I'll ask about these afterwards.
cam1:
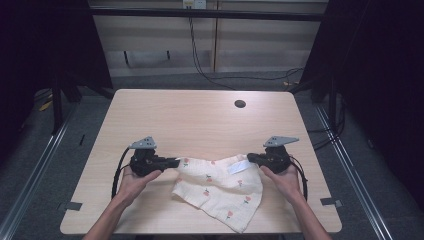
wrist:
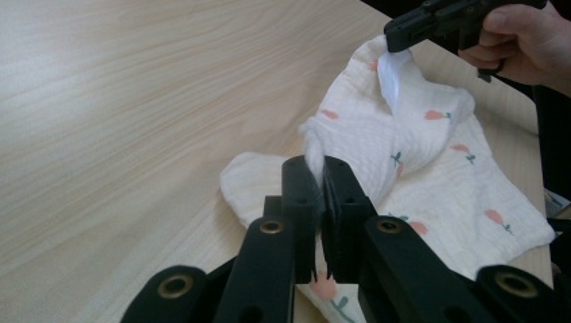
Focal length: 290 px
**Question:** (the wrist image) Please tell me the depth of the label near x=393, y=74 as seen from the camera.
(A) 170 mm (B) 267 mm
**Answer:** B

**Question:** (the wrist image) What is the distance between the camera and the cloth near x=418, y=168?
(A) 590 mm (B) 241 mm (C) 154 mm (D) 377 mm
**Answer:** B

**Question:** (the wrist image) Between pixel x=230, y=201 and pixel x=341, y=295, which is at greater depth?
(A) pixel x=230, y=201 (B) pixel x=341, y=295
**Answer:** A

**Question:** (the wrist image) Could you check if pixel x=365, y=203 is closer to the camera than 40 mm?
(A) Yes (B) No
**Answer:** B

